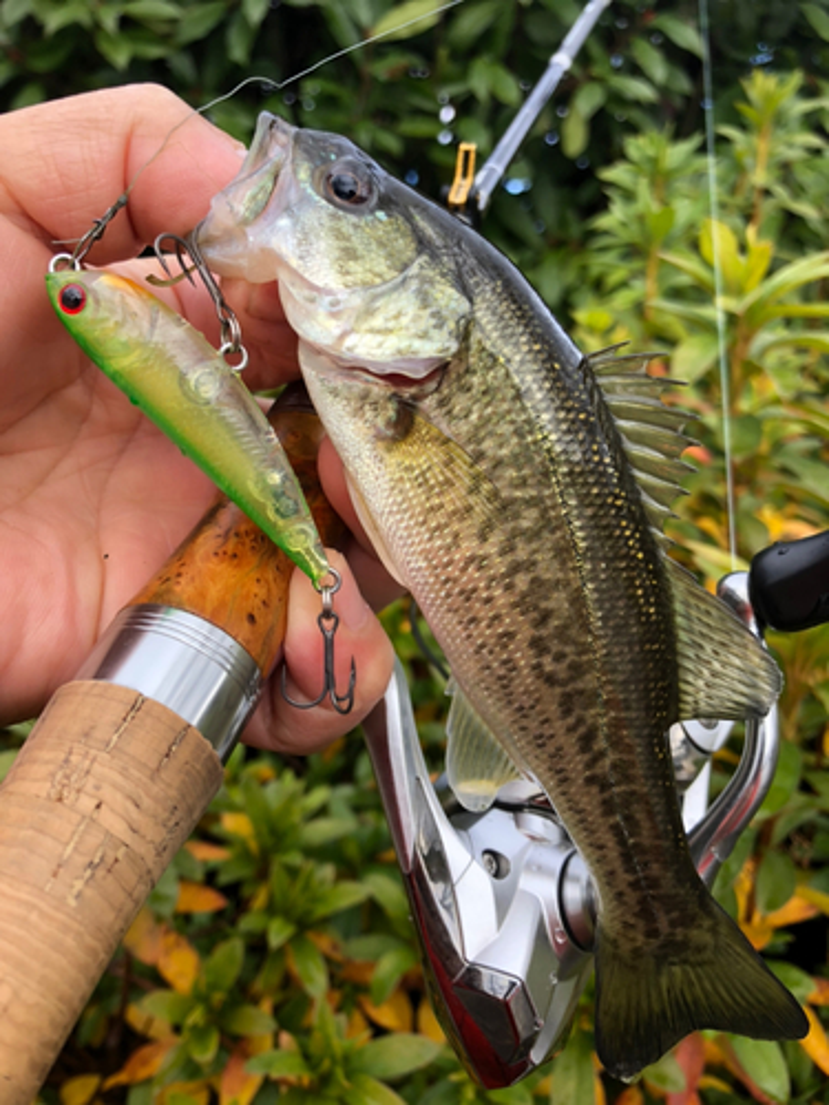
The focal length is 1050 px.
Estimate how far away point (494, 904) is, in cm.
15.8
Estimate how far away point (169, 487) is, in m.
0.191
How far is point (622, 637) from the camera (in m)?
0.163
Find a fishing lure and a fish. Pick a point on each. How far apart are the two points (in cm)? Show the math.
Fishing lure: at (191, 401), depth: about 13.9 cm
Fish: at (522, 551), depth: about 15.9 cm
Gap across the image: about 5.0 cm
Depth gap = 15.9 - 13.9 = 2.0 cm
Distance = sqrt(gap across the image^2 + depth gap^2) = sqrt(5.0^2 + 2.0^2) = 5.4 cm
